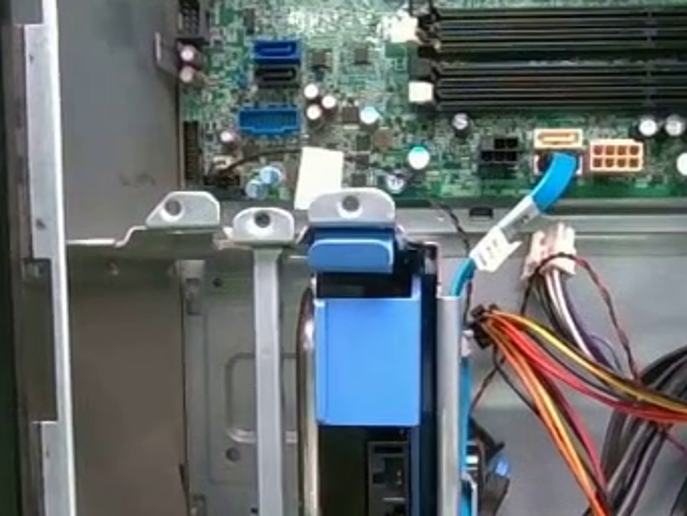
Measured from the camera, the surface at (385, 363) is 162 mm away.
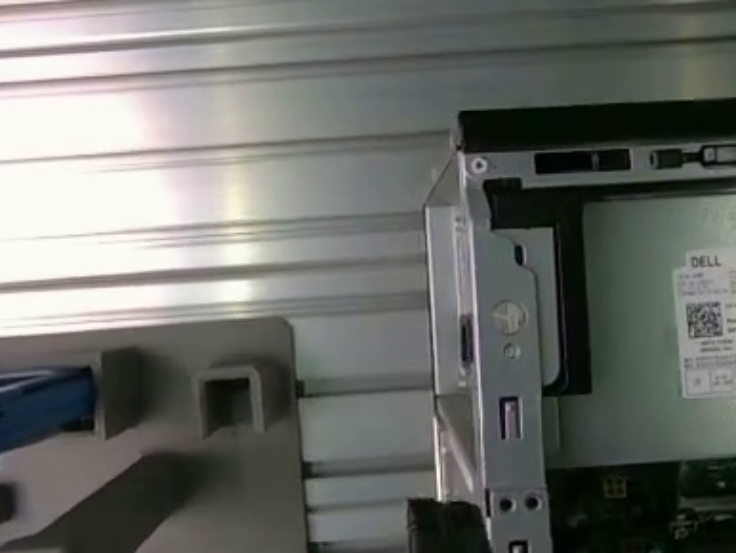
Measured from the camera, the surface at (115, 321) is 378 mm away.
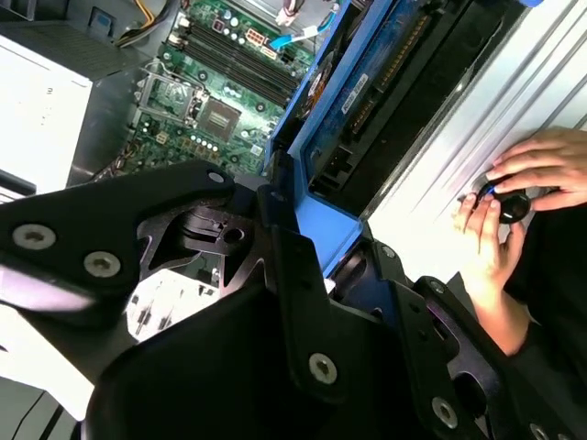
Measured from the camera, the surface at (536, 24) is 409 mm away.
